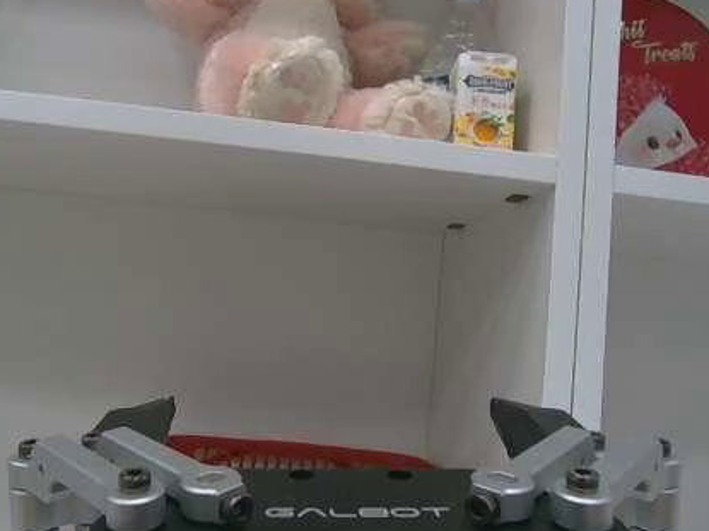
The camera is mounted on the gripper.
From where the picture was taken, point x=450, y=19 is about 53.7 cm away.
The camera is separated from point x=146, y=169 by 46.3 cm.
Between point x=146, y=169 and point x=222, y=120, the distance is 10.8 cm.
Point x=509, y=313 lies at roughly 46.4 cm from the camera.
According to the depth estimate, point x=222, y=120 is 38.4 cm from the camera.
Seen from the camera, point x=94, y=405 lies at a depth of 57.5 cm.
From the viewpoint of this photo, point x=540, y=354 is 41.0 cm away.
